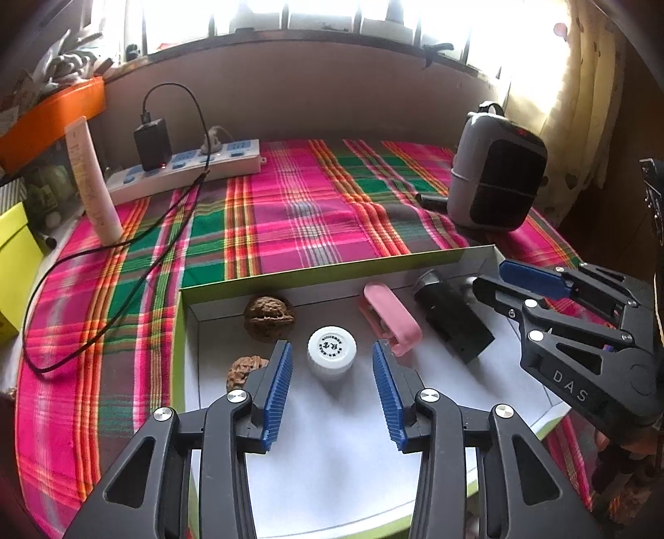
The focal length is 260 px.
How far back from the lens is the spot at pixel (348, 68)? Answer: 0.37 meters
How far back from the lens is the spot at pixel (448, 90)? Answer: 0.43 meters
How far back from the lens is the spot at pixel (177, 393)? Answer: 0.10 meters
How far back from the lens is the spot at pixel (166, 176)? Answer: 0.26 meters
How far back from the lens is the spot at pixel (173, 243)? Answer: 0.21 meters
How far back from the lens is the spot at pixel (392, 72)? Answer: 0.39 meters
Distance of the spot at pixel (445, 275) from the lens? Answer: 0.19 meters
